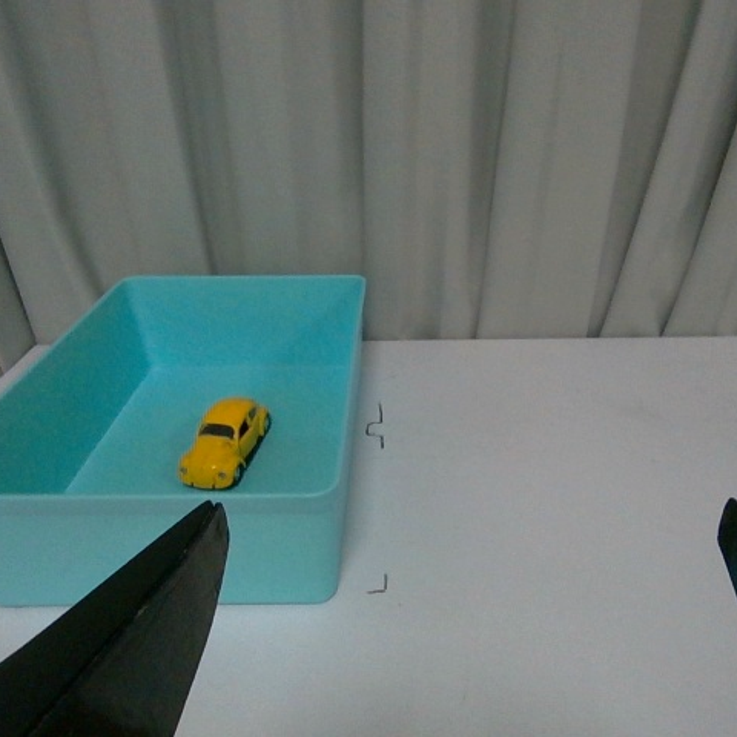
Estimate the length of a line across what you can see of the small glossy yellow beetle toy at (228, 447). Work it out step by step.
Real size ≈ 4.3 cm
Edge pixels: (199, 431), (249, 458)
Size in pixels = √((249 − 199)² + (458 − 431)²) = 57 px
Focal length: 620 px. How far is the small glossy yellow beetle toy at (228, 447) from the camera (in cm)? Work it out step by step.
Distance = focal length × real size ÷ size in pixels = 620 × 4.3 ÷ 57 = 46.8 cm
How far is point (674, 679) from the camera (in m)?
0.347
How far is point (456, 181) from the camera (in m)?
0.561
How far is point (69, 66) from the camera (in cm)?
50.7
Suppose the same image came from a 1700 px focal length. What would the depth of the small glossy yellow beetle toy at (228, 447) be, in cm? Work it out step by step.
Distance = focal length × real size ÷ size in pixels = 1700 × 4.3 ÷ 57 = 128.2 cm
